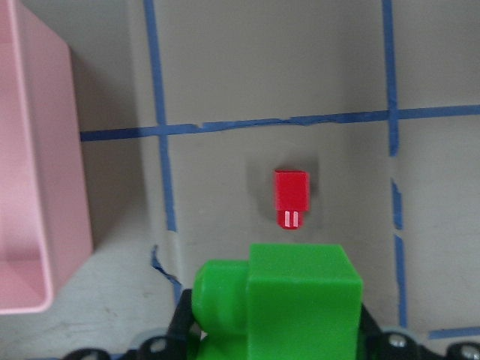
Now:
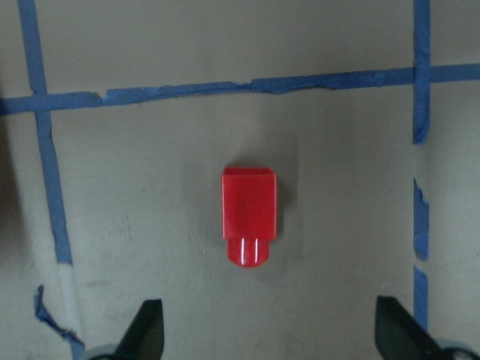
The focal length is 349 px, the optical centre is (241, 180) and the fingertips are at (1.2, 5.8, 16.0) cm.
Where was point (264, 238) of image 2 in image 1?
[300, 212]
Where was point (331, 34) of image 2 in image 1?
[338, 90]
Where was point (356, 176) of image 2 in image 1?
[355, 176]
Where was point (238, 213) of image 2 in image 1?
[285, 195]
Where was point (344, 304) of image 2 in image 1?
[350, 258]
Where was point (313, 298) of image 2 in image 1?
[329, 253]
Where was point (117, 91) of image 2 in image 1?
[209, 124]
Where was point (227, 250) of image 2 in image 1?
[276, 218]
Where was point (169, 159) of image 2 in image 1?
[239, 165]
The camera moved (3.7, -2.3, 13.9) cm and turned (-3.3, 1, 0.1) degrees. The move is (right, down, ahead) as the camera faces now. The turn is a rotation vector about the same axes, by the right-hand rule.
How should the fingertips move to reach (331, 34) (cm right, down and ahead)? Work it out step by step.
In image 1: (338, 90)
Lens distortion: small
Without the rotation = (338, 90) rotated by (3.3, -1, -0.1) degrees = (333, 69)
Parallax in y = 69 − 34 = 35 px
Pixels from centre = 69 − 180 = -111 px
Depth = (focal length × move down − pixels from centre × move ahead) ÷ parallax = (349 × (-2.3) − (-111) × 13.9) ÷ 35 = (-802.7 − (-1542.9)) ÷ 35 = 740.2 ÷ 35 = 21.1 cm
Right of the camera = (x − centre x) × depth ÷ focal length = (331 − 241) × 21.1 ÷ 349 = 5.4 cm
Down from the camera = (y − centre y) × depth ÷ focal length = (34 − 180) × 21.1 ÷ 349 = -8.8 cm
Offset = (right, down, depth) − fingertips = (5.4, -8.8, 21.1) − (1.2, 5.8, 16.0) = (4.2, -14.6, 5.1) cm
Would the fingertips close on that exact spot? no
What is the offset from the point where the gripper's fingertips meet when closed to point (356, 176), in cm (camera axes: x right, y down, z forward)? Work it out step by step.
In image 1: (355, 176)
Lens distortion: small
Without the rotation = (355, 176) rotated by (3.3, -1, -0.1) degrees = (349, 156)
Parallax in y = 156 − 176 = -20 px
Pixels from centre = 156 − 180 = -24 px
Depth = (focal length × move down − pixels from centre × move ahead) ÷ parallax = (349 × (-2.3) − (-24) × 13.9) ÷ (-20) = (-802.7 − (-333.6)) ÷ (-20) = -469.1 ÷ (-20) = 23.5 cm
Right of the camera = (x − centre x) × depth ÷ focal length = (356 − 241) × 23.5 ÷ 349 = 7.7 cm
Down from the camera = (y − centre y) × depth ÷ focal length = (176 − 180) × 23.5 ÷ 349 = -0.3 cm
Offset = (right, down, depth) − fingertips = (7.7, -0.3, 23.5) − (1.2, 5.8, 16.0) = (6.5, -6.1, 7.5) cm
Would the fingertips close on that exact spot? no
